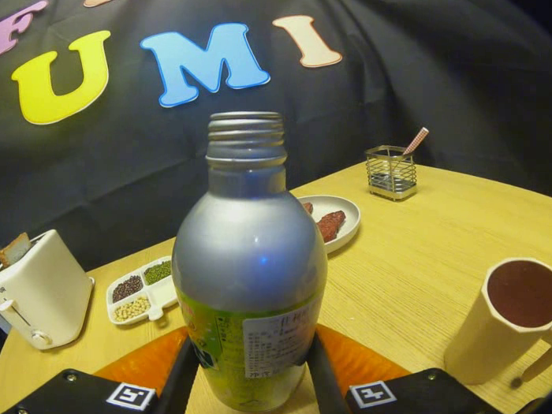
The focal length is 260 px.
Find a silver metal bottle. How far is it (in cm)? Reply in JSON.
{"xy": [248, 247], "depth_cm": 8.2}
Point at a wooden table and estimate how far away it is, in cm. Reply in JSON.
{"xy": [419, 247], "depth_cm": 27.7}
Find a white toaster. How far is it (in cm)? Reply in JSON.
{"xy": [39, 298], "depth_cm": 22.7}
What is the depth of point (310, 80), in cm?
69.4
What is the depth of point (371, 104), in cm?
79.0
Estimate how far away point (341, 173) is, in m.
0.673
